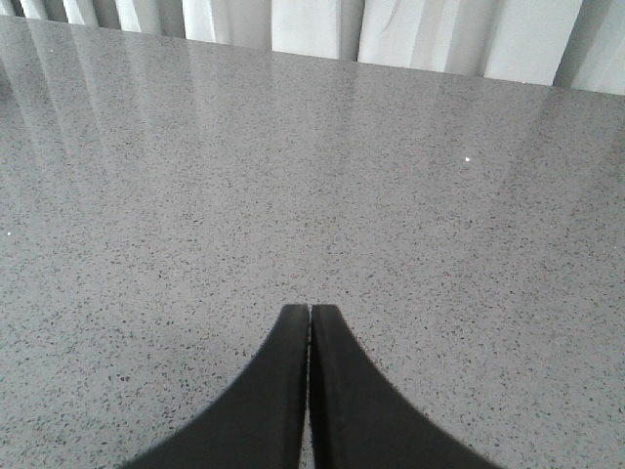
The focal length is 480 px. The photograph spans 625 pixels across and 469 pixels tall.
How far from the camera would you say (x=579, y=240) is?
1.510 feet

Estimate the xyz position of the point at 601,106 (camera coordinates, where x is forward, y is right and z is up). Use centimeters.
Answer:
(64.4, 38.7, 15.5)

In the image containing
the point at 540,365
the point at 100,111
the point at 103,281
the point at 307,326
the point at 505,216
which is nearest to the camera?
the point at 307,326

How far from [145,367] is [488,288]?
282 millimetres

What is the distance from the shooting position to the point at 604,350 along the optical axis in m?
0.374

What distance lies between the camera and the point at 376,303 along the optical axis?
0.397 meters

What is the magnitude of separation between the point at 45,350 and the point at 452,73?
0.605 meters

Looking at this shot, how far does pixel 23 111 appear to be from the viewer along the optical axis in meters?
0.576

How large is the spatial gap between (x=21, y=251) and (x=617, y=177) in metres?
0.603

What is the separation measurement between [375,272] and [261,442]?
36.6cm

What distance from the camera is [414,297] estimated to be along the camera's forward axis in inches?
15.85

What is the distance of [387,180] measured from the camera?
51.3 centimetres

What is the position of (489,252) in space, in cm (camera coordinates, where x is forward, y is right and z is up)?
(44.4, 16.6, -2.7)

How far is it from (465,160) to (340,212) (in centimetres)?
17.2

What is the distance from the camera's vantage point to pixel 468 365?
1.177 feet

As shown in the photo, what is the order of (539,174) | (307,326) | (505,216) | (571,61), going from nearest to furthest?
(307,326), (505,216), (539,174), (571,61)

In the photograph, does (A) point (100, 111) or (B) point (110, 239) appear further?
(A) point (100, 111)

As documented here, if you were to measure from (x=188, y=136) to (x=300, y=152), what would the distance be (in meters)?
0.131

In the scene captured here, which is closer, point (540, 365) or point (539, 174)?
point (540, 365)

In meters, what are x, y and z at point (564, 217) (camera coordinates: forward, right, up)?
(0.483, 0.255, 0.006)

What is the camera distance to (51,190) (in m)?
0.478

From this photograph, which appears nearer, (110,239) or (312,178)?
(110,239)

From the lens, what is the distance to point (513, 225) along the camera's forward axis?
0.472m
